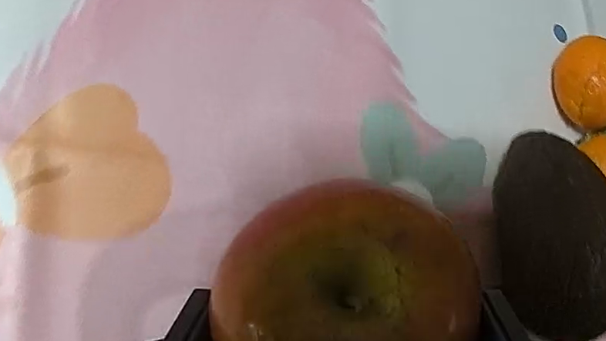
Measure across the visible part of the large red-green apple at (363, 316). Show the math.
Actual span ≈ 5.5 cm
Edges: (210, 316), (478, 316)
Apparent span = 478 - 210 = 268 px
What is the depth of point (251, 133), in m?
0.153
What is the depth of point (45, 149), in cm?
12.7
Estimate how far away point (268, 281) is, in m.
0.088
